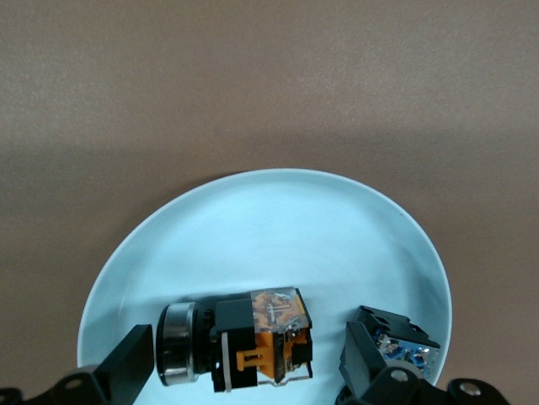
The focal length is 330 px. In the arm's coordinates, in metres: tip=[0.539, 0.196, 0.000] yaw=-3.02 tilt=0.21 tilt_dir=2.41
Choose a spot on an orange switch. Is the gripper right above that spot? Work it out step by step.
Orange switch: pixel (239, 337)
Going straight down, the gripper lands at: (251, 329)
Offset right in the picture ≈ -0.007 m
Offset up in the picture ≈ 0.012 m, after correcting for the viewing angle (in raw pixels, the point is below the landing spot)
Picture right, in the arm's axes = (cos(yaw), sin(yaw)) = (cos(-3.02), sin(-3.02)) = (-0.993, -0.121)
Picture up, in the arm's axes = (-sin(yaw), cos(yaw)) = (0.121, -0.993)
Move = offset right · picture right + offset up · picture up = -0.007 · (-0.993, -0.121) + 0.012 · (0.121, -0.993) = (0.008, -0.011) m
Goal = tip + move = (0.539, 0.196) + (0.008, -0.011) = (0.547, 0.185) m
Distance to move = √(0.008² + (-0.011)²) = 0.014 m
Lined up (within 0.02 m)? 0.014 < 0.02, so yes
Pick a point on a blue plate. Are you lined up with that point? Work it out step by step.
Blue plate: pixel (269, 229)
Going straight down, the gripper lands at: (251, 329)
Offset right in the picture ≈ 0.012 m
Offset up in the picture ≈ 0.049 m
Picture right, in the arm's axes = (cos(yaw), sin(yaw)) = (cos(-3.02), sin(-3.02)) = (-0.993, -0.121)
Picture up, in the arm's axes = (-sin(yaw), cos(yaw)) = (0.121, -0.993)
Move = offset right · picture right + offset up · picture up = 0.012 · (-0.993, -0.121) + 0.049 · (0.121, -0.993) = (-0.006, -0.050) m
Goal = tip + move = (0.539, 0.196) + (-0.006, -0.050) = (0.533, 0.146) m
Distance to move = √((-0.006)² + (-0.050)²) = 0.050 m
Lined up (within 0.02 m)? 0.050 ≥ 0.02, so no
